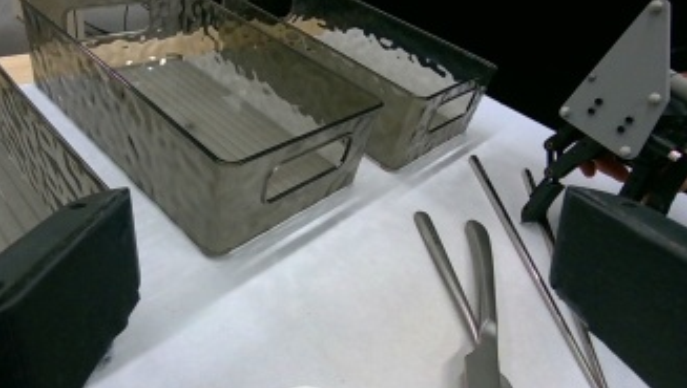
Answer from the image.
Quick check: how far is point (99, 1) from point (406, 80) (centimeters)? 33cm
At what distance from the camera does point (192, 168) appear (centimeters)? 25cm
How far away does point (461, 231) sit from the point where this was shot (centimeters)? 37cm
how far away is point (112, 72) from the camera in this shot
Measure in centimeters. 27cm
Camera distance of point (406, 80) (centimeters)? 53cm
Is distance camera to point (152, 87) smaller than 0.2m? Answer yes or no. No
